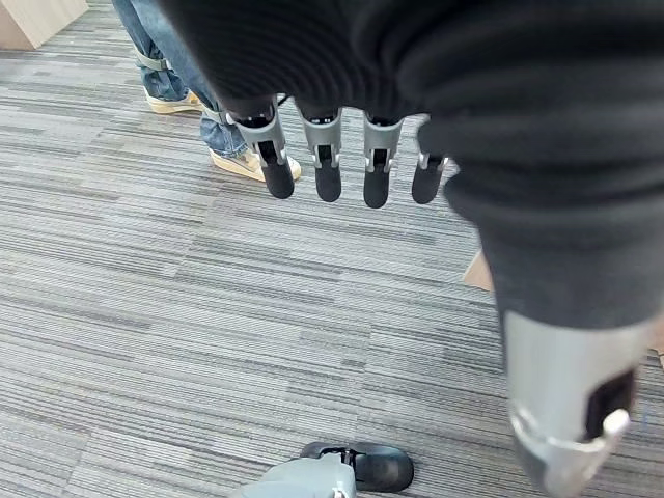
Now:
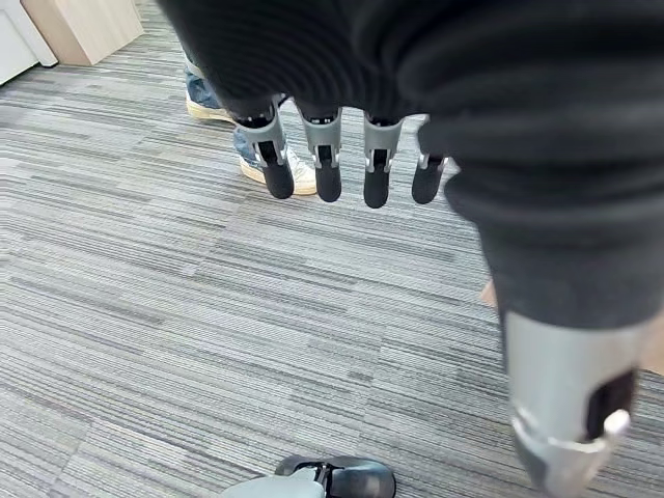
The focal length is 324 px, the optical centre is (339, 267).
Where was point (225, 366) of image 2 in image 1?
[220, 365]
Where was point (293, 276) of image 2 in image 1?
[278, 269]
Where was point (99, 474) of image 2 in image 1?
[105, 482]
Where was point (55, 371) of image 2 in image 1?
[44, 386]
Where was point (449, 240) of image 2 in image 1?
[429, 222]
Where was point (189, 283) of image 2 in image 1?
[172, 284]
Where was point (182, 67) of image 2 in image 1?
[134, 48]
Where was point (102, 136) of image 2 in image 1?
[56, 129]
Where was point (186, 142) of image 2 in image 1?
[149, 132]
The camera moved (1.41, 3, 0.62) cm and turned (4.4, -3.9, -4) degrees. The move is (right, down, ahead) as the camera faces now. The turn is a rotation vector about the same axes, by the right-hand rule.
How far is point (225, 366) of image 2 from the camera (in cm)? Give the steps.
In image 1: (220, 365)
Lens distortion: small
Without the rotation = (220, 365) rotated by (-4.4, 3.9, 4) degrees = (234, 382)
Disparity in y = 382 - 366 = 16 px
Pixels from centre = 382 - 267 = 115 px
Depth = (focal length * move down - pixels from centre * move ahead) / disparity = (324 * 3 - 115 * 0.62) / 16 = (972 - 71.3) / 16 = 900.7 / 16 = 56.3 cm
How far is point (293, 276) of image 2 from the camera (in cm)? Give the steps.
In image 1: (278, 269)
Lens distortion: small
Without the rotation = (278, 269) rotated by (-4.4, 3.9, 4) degrees = (300, 290)
Disparity in y = 290 - 276 = 14 px
Pixels from centre = 290 - 267 = 23 px
Depth = (focal length * move down - pixels from centre * move ahead) / disparity = (324 * 3 - 23 * 0.62) / 14 = (972 - 14.26) / 14 = 957.74 / 14 = 68.4 cm
